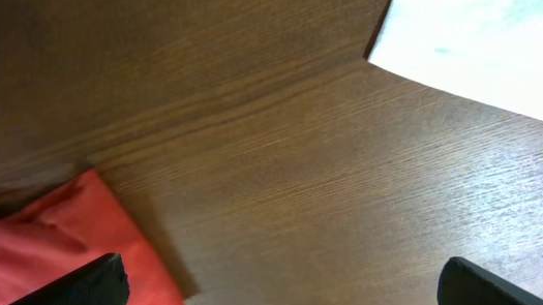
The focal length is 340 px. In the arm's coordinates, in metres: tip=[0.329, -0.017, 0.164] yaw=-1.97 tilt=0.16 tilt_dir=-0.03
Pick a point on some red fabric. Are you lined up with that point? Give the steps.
Red fabric: pixel (18, 250)
Going straight down, the gripper lands at: (296, 132)
Offset right in the image ≈ -0.239 m
Offset up in the image ≈ -0.107 m
Image right, in the arm's axes = (cos(yaw), sin(yaw)) = (cos(-1.97), sin(-1.97)) = (-0.389, -0.921)
Image up, in the arm's axes = (-sin(yaw), cos(yaw)) = (0.921, -0.389)
Move = offset right × image right + offset up × image up = -0.239 × (-0.389, -0.921) + (-0.107) × (0.921, -0.389) = (-0.006, 0.262) m
Target = tip + move = (0.329, -0.017) + (-0.006, 0.262) = (0.323, 0.245) m
Distance to move = √((-0.006)² + 0.262²) = 0.262 m
Lined up (within 0.02 m)? 0.262 ≥ 0.02, so no
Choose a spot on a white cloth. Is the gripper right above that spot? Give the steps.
White cloth: pixel (498, 33)
Going straight down, the gripper lands at: (296, 132)
Offset right in the image ≈ 0.138 m
Offset up in the image ≈ 0.074 m
Image right, in the arm's axes = (cos(yaw), sin(yaw)) = (cos(-1.97), sin(-1.97)) = (-0.389, -0.921)
Image up, in the arm's axes = (-sin(yaw), cos(yaw)) = (0.921, -0.389)
Move = offset right × image right + offset up × image up = 0.138 × (-0.389, -0.921) + 0.074 × (0.921, -0.389) = (0.014, -0.156) m
Target = tip + move = (0.329, -0.017) + (0.014, -0.156) = (0.343, -0.173) m
Distance to move = √(0.014² + (-0.156)²) = 0.157 m
Lined up (within 0.02 m)? 0.157 ≥ 0.02, so no
